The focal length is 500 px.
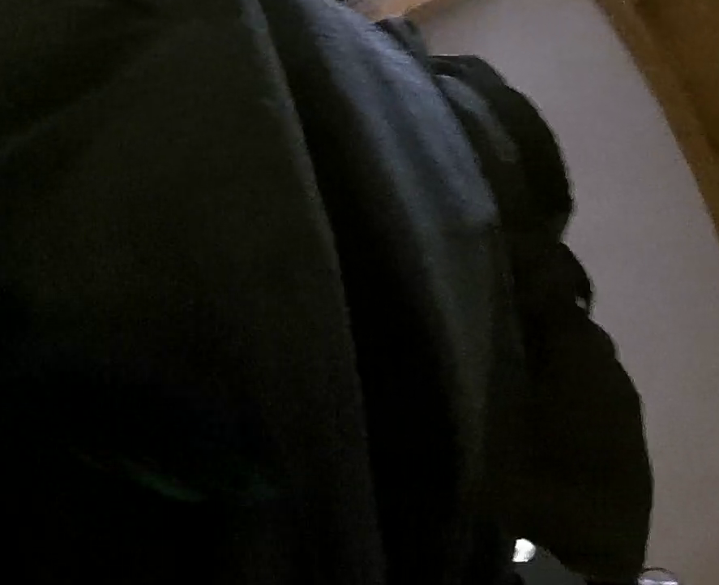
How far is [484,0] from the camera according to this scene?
939mm

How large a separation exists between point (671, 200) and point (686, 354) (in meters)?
0.367

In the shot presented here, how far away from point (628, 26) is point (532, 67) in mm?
258

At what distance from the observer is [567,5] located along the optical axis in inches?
36.49

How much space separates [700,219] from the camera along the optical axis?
974 millimetres

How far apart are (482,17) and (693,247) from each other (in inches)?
27.70

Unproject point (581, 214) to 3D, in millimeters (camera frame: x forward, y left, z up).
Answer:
(1003, -483, 176)

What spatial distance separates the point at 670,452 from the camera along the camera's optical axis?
104.8 cm

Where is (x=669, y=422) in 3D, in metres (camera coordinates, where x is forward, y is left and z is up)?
(1.040, -0.783, -0.302)

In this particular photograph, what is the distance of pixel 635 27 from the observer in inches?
33.88

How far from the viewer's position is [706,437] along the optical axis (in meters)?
1.035

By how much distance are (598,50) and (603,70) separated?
0.162 feet

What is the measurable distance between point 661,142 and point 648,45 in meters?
0.228

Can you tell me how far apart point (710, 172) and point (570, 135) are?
35.2 centimetres

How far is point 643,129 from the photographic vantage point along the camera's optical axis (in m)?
0.961

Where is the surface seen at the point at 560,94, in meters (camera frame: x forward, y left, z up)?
(0.964, -0.438, 0.436)

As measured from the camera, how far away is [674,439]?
104.4 centimetres

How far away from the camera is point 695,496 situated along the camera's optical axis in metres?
1.057
